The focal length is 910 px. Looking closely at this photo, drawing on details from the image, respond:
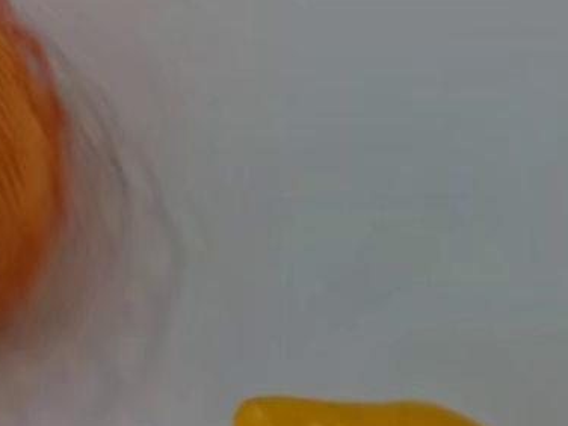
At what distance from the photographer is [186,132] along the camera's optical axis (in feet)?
1.109

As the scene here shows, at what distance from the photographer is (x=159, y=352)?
0.929 feet

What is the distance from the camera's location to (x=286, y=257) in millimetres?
301

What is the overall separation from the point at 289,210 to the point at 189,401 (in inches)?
2.99

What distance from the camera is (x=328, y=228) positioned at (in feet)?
1.004

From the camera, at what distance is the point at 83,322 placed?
0.291 metres

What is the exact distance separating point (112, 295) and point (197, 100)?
88 mm

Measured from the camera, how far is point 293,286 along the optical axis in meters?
0.294

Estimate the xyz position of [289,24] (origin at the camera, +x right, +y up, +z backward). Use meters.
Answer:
(0.002, 0.074, -0.364)

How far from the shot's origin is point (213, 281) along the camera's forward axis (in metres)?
0.299

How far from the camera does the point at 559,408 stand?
0.253 metres

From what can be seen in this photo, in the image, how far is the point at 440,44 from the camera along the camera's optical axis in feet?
1.147

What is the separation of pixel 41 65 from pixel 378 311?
0.165 metres

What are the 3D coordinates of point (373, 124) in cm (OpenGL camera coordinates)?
(3.3, 3.2, -33.0)

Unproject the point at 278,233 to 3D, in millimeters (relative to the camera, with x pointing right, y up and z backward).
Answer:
(-2, -7, -308)

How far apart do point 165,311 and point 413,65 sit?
133mm

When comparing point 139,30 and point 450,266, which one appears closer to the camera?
point 450,266

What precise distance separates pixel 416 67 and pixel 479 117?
0.034m

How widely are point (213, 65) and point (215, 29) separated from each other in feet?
0.064

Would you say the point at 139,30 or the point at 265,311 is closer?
the point at 265,311
